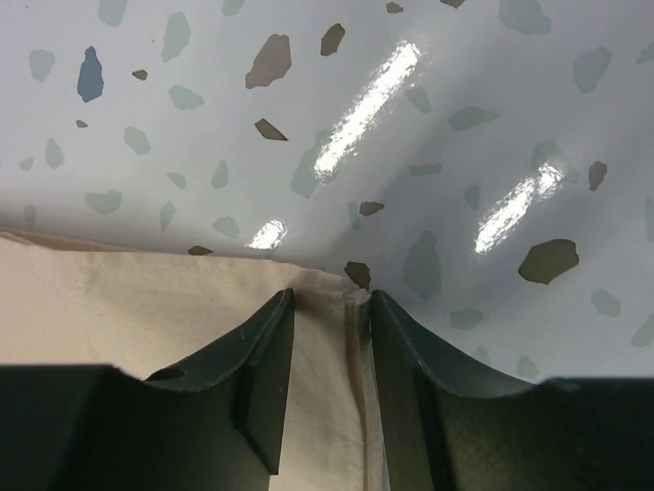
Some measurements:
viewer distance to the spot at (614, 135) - 119 millimetres
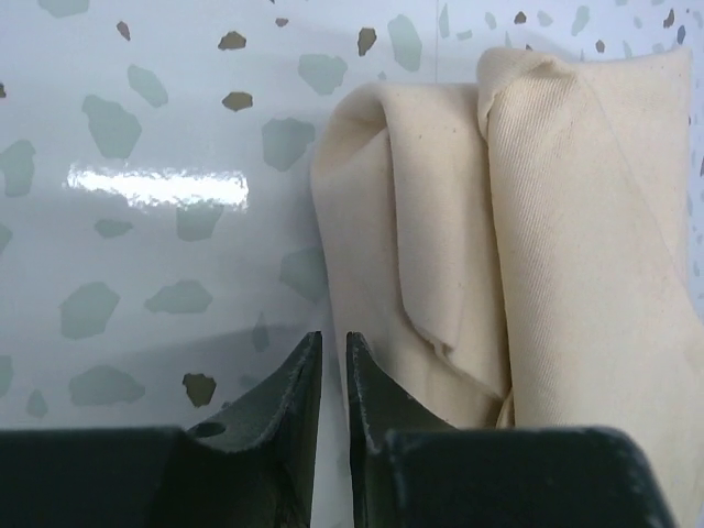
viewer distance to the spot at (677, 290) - 172 millimetres
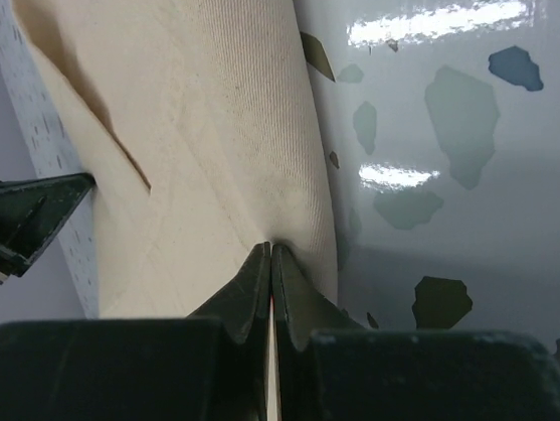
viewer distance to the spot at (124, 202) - 279 millimetres
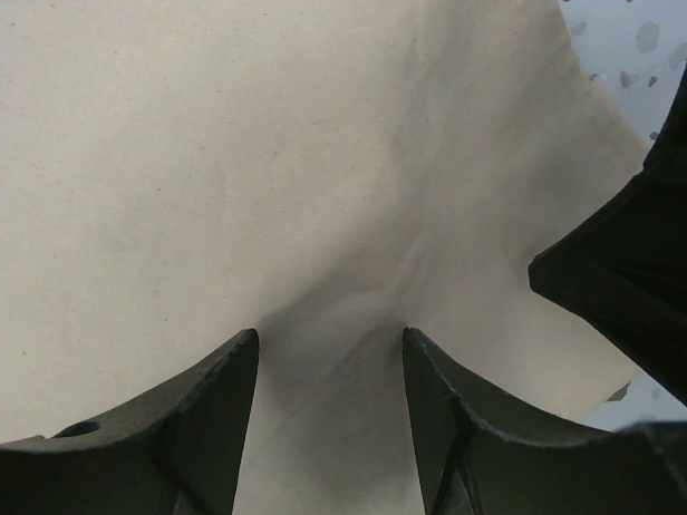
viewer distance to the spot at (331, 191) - 141 millimetres
